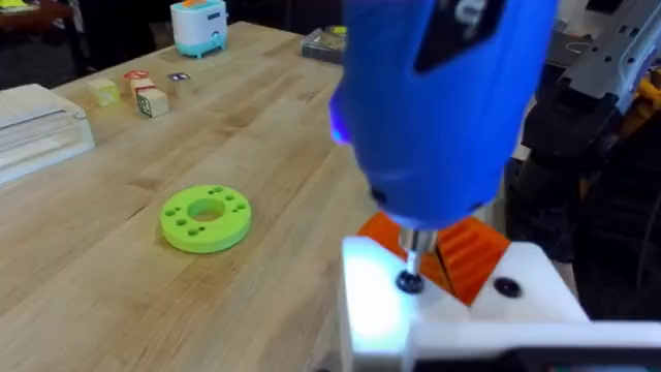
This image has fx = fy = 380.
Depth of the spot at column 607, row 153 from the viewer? 40.5 cm
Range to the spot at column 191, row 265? 35.1 cm
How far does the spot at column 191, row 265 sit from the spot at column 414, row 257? 28.5 cm
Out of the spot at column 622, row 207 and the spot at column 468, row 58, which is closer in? the spot at column 468, row 58
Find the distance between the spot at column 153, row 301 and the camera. 31.7 cm
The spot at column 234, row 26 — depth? 98.6 cm
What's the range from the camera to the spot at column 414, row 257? 11.6 cm
